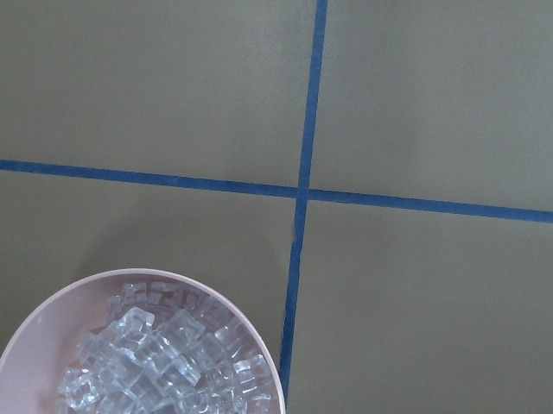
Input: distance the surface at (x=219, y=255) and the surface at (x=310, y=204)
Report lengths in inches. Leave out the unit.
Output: 3.8
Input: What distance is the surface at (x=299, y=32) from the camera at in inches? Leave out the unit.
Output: 14.8
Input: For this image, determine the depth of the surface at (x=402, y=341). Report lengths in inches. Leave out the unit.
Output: 13.9
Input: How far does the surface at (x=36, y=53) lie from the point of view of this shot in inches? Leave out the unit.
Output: 15.2
